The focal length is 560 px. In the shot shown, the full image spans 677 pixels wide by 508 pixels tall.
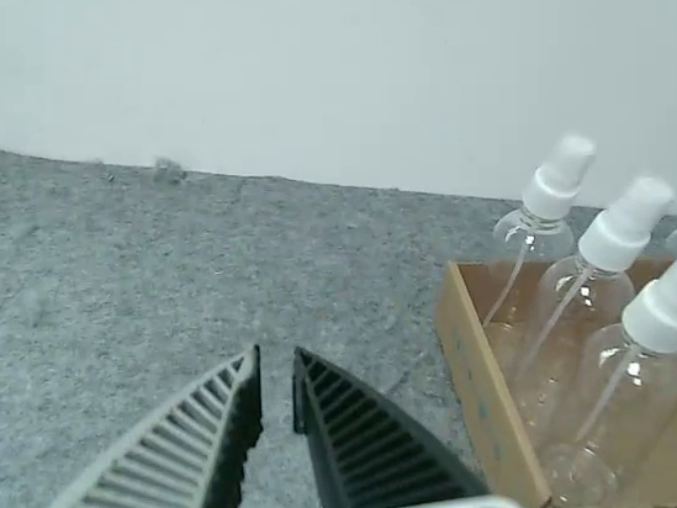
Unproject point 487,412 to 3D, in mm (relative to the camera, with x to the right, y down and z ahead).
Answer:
(76, 81, 285)

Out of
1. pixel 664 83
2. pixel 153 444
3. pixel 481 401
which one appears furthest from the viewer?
pixel 664 83

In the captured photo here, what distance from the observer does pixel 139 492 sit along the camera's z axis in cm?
7.7

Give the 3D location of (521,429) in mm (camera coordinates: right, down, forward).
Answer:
(83, 80, 255)

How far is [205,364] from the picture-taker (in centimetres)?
32.0

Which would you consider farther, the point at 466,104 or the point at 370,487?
the point at 466,104

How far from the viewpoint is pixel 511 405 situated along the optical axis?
0.871 ft

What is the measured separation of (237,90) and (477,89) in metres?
0.207

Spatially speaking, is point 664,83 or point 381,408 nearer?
point 381,408

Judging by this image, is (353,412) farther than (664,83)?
No

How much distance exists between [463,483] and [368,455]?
1.8cm

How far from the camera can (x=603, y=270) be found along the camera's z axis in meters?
0.263

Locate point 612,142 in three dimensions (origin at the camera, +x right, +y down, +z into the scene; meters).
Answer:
(0.227, -0.092, 0.474)

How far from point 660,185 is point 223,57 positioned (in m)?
0.362

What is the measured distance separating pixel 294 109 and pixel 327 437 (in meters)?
0.428

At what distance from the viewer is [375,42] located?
452 millimetres

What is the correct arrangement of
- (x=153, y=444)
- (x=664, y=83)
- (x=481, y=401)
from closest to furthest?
(x=153, y=444)
(x=481, y=401)
(x=664, y=83)

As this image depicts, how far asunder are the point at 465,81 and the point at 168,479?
43.9 centimetres

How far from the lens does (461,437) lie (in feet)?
1.018

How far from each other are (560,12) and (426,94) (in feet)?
0.370

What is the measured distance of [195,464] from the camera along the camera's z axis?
0.269ft

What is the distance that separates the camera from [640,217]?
0.240m

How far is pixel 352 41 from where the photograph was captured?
1.489ft
